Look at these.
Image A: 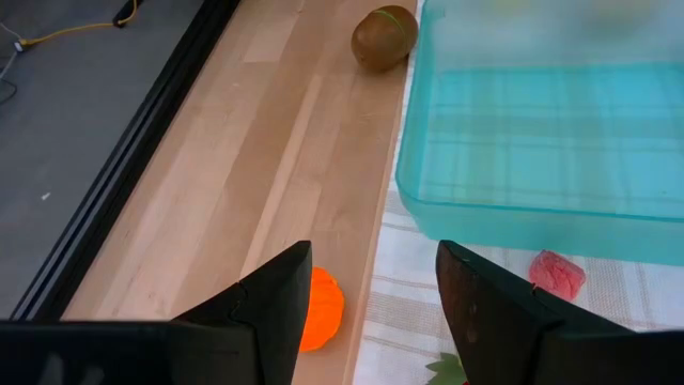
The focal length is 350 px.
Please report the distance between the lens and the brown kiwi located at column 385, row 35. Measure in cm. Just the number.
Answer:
30
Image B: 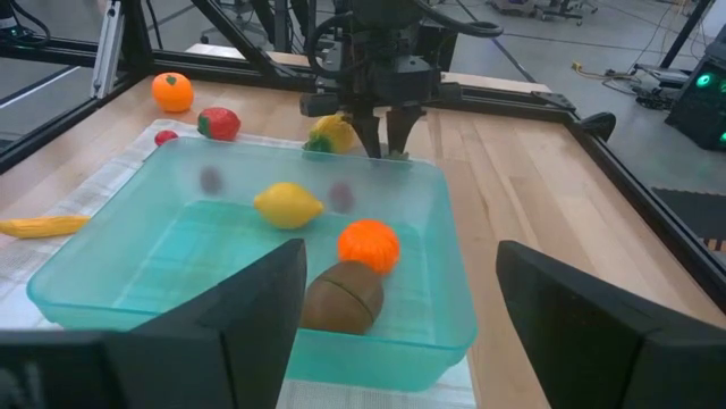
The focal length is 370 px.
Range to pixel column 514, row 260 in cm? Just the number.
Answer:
9
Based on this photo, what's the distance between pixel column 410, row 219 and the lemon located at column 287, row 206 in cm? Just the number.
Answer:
12
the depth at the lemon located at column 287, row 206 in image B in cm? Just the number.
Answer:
33
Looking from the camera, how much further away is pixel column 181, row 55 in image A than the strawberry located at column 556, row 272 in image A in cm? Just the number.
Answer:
21
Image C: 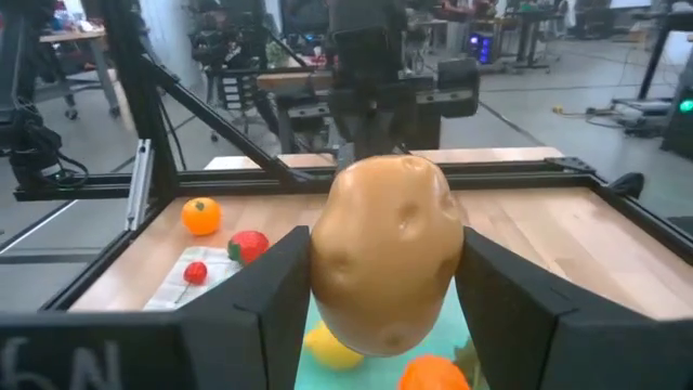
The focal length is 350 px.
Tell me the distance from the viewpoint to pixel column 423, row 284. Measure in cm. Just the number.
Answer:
9
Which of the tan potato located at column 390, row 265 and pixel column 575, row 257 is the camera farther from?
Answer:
pixel column 575, row 257
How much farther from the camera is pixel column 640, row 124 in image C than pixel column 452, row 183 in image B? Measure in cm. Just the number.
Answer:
279
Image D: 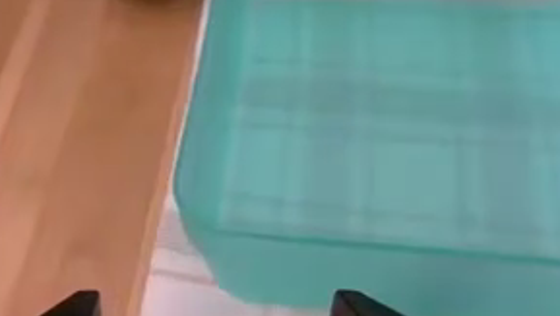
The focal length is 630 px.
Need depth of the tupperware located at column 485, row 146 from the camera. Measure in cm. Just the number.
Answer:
29
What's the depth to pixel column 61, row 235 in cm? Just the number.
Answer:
25
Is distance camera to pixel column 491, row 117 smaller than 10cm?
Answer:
no
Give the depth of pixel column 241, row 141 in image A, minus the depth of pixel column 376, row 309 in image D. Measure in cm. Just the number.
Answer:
23
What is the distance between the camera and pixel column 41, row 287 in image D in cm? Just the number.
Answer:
24
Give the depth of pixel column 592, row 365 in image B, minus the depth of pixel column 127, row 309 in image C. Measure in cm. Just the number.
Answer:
-31
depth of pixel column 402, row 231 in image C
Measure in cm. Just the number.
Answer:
9
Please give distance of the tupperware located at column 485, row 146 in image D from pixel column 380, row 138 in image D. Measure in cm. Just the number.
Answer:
4
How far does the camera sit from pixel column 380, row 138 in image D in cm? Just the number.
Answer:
29
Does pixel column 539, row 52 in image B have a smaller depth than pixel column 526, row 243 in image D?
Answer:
no
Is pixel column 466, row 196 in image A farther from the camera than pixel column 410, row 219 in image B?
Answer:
no
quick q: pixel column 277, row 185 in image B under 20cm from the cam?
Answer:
no
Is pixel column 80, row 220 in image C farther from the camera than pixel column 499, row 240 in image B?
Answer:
yes
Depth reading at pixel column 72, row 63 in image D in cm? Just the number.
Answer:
31
